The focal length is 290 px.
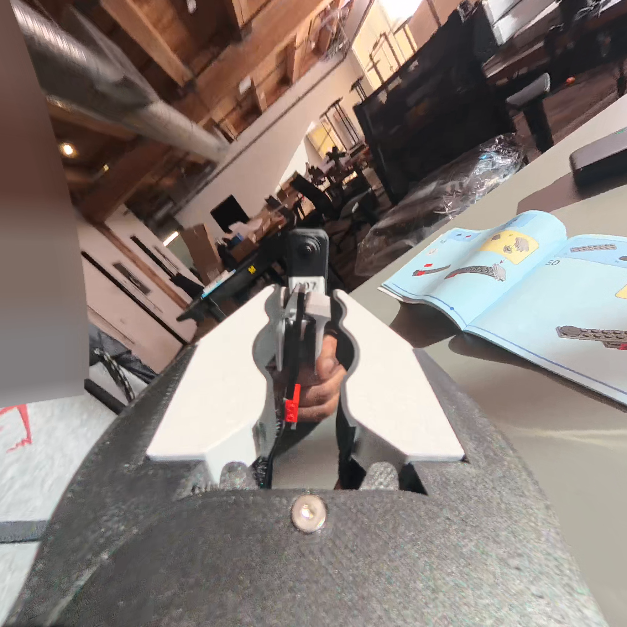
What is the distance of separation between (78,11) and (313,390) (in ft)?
11.479

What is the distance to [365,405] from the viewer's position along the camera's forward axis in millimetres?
75

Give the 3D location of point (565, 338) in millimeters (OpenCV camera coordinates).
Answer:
(173, 17, 198)

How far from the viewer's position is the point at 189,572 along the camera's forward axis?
0.140 ft

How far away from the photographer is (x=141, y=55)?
3.664 m

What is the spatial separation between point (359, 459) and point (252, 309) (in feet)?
0.214

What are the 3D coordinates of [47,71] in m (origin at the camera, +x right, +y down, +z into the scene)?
(-1.745, -1.593, 1.882)

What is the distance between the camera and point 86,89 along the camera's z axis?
224.7 centimetres

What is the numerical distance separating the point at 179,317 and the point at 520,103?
188.7 cm

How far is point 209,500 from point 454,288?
276 millimetres

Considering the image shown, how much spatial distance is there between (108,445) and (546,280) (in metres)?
0.304

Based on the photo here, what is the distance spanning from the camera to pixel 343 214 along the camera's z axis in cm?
113.5

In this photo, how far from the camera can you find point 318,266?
314 mm

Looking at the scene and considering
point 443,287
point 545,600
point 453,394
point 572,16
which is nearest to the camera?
point 545,600

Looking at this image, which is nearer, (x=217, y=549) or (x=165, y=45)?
(x=217, y=549)

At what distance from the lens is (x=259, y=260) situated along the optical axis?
1.746m

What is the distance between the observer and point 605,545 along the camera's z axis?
12.4cm

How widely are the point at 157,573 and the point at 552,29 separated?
1398 millimetres

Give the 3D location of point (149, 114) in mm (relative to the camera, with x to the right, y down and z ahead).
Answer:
(-1815, -2196, 3176)

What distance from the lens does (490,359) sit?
0.225 metres

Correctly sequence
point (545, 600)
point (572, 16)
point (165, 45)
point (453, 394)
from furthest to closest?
point (165, 45) → point (572, 16) → point (453, 394) → point (545, 600)

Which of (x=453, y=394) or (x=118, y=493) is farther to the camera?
(x=453, y=394)

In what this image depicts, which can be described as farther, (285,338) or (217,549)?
(285,338)
